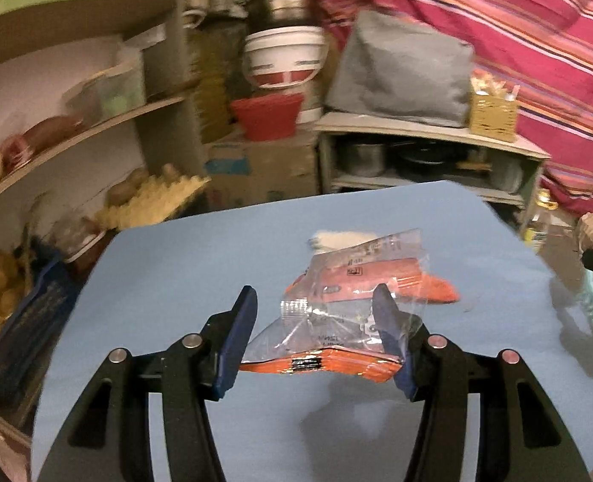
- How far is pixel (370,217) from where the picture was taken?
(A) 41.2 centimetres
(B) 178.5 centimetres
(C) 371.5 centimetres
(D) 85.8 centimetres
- (A) 41.2 centimetres
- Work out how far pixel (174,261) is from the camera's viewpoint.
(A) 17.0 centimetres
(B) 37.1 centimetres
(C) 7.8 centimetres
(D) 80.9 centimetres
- (B) 37.1 centimetres
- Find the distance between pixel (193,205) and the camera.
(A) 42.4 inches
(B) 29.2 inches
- (B) 29.2 inches
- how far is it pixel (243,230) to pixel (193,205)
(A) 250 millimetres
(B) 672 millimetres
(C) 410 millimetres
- (C) 410 millimetres
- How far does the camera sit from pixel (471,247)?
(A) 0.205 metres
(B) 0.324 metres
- (B) 0.324 metres
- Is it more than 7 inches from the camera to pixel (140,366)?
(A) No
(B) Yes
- (A) No
